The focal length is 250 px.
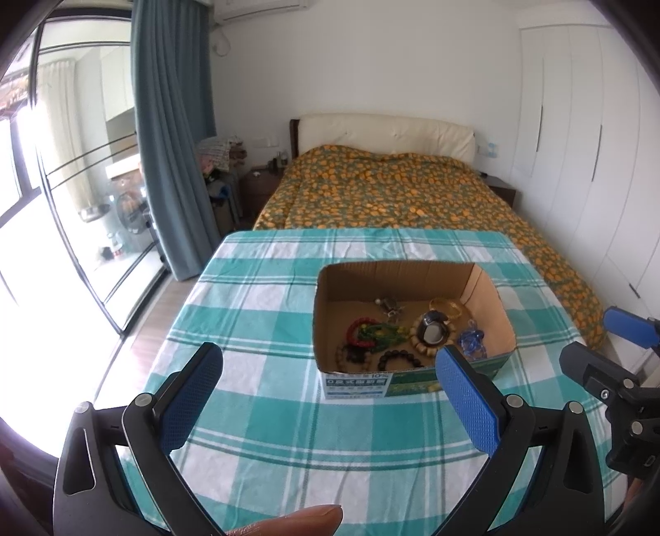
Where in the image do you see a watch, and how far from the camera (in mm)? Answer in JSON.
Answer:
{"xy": [430, 335], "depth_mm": 390}

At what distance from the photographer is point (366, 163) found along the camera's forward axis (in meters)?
1.91

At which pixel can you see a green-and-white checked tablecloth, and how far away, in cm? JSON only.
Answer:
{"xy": [264, 296], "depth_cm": 50.7}

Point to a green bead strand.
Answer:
(386, 333)

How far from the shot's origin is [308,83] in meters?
1.84

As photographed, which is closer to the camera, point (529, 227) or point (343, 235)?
point (343, 235)

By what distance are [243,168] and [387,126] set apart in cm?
144.3

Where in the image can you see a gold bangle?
(447,306)

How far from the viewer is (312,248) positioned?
2.092 ft

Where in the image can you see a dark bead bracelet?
(400, 358)

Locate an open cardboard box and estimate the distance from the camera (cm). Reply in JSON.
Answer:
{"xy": [486, 296], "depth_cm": 38.4}

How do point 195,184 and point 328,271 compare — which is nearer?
point 328,271

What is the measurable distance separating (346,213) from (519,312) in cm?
115.3

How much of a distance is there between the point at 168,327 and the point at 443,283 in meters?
1.61

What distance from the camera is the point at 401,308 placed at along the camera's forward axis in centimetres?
44.2

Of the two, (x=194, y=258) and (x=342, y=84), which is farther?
(x=342, y=84)

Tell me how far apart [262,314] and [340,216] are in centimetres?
105.5

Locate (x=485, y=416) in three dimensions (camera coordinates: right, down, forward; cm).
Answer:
(5.1, 4.6, 6.1)

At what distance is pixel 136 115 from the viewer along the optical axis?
994 mm

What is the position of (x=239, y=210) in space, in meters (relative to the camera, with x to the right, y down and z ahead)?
(-0.857, -0.611, 2.314)

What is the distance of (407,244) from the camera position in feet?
2.10

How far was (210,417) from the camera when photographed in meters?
0.30

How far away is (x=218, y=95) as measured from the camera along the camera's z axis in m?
1.87
